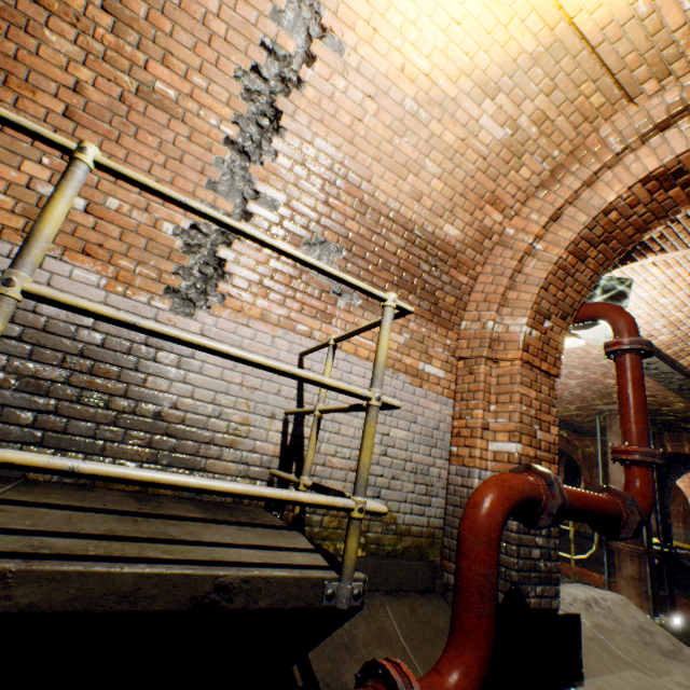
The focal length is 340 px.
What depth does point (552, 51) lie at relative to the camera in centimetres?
279

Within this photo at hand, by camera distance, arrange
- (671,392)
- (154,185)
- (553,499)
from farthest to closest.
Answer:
(671,392) → (553,499) → (154,185)

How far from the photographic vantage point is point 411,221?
11.4ft

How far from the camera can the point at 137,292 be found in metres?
2.41

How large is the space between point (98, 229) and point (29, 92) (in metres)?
0.91

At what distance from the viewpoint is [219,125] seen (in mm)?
2678

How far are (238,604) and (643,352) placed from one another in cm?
377

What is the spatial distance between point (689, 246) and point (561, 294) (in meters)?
2.49

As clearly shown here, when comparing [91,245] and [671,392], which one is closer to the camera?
[91,245]

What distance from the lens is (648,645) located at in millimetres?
3615

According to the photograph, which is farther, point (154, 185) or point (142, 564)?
point (154, 185)

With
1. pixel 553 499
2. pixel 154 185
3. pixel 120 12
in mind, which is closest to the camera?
pixel 154 185

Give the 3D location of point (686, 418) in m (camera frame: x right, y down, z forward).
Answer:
(11.30, 2.44, 11.42)

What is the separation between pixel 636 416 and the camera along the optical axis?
3051mm

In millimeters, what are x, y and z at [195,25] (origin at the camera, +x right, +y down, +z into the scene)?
(-1052, -2253, 2432)

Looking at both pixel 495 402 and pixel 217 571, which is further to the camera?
pixel 495 402

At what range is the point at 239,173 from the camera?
2.80m

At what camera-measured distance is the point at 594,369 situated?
895cm

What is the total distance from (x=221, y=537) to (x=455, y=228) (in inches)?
136

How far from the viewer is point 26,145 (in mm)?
2199

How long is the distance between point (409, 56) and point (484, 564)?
3.60 m

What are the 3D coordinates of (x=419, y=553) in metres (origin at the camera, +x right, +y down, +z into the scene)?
(0.70, 1.95, 3.22)

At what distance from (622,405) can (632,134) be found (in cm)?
238
